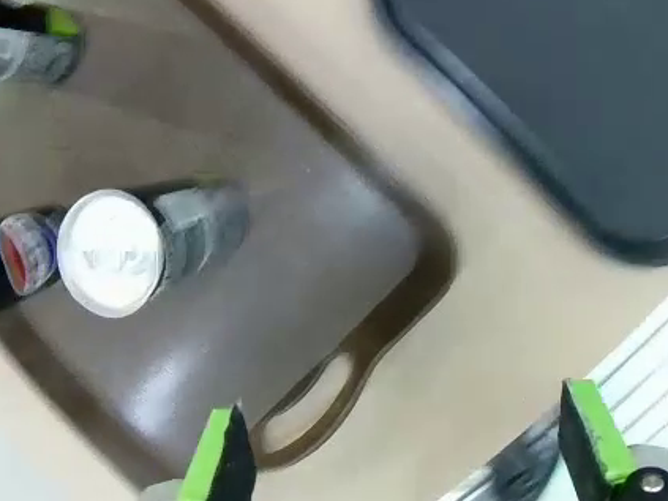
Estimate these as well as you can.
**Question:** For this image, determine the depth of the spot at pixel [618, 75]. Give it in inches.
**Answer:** 11 in.

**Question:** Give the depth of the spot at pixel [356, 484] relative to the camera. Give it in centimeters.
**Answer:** 37 cm.

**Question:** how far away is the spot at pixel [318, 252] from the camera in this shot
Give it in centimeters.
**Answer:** 34 cm.

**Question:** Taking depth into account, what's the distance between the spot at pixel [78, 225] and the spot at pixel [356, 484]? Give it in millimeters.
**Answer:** 256 mm.

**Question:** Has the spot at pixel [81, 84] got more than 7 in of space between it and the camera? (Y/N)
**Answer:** Y.

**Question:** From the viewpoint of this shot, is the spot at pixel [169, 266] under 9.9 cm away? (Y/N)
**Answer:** N.

